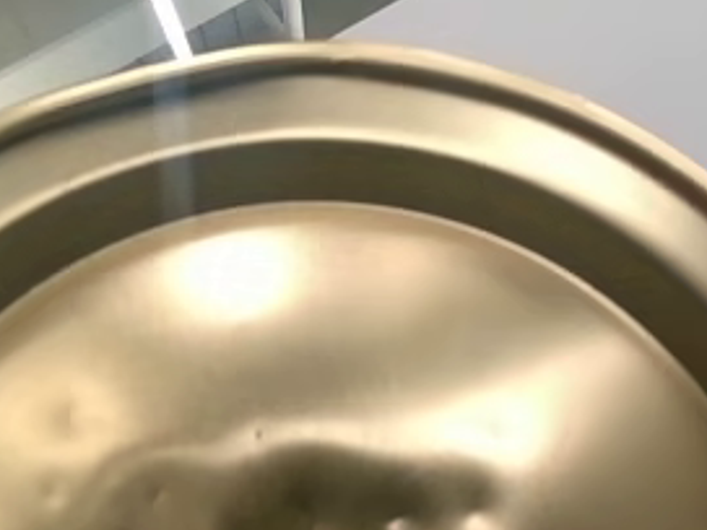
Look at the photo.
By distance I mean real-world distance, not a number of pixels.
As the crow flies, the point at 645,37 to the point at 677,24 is 1.5 centimetres.
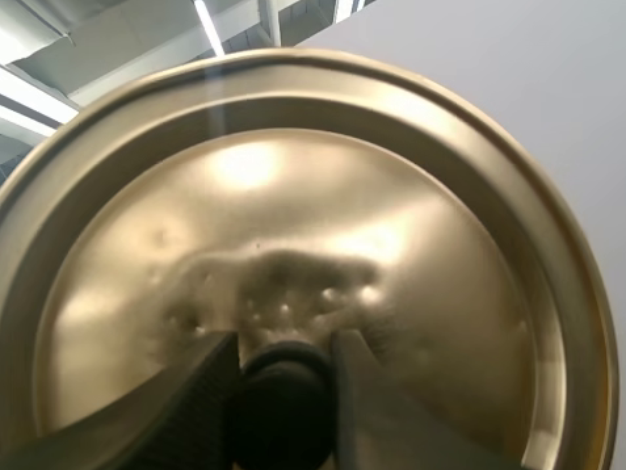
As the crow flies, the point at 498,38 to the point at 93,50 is 315.6 centimetres.
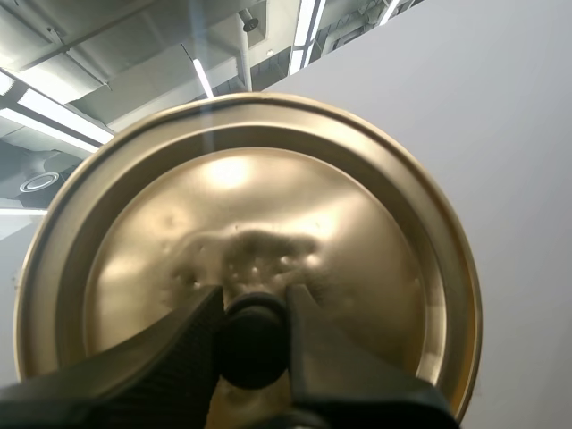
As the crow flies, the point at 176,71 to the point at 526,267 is 320.6 centimetres.
